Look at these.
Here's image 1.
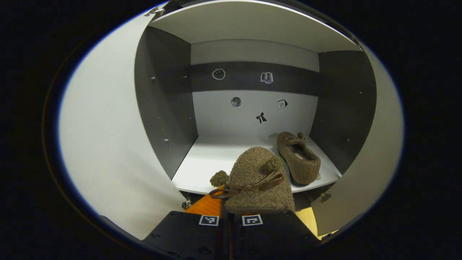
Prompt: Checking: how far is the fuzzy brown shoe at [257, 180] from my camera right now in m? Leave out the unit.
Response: 0.108

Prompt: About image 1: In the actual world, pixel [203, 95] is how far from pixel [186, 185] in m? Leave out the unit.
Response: 0.336

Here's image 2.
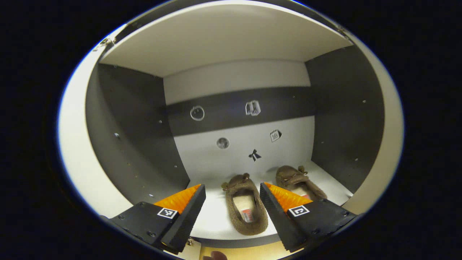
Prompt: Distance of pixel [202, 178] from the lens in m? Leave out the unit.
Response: 0.399

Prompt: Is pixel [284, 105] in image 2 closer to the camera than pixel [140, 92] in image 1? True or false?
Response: False.

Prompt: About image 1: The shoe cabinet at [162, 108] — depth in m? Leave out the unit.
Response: 0.224

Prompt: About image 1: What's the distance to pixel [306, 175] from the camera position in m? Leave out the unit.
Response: 0.195

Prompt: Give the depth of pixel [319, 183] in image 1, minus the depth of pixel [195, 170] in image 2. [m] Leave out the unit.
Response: -0.180

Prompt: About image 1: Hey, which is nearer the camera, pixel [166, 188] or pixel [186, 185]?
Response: pixel [166, 188]

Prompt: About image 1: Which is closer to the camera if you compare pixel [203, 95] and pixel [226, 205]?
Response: pixel [226, 205]

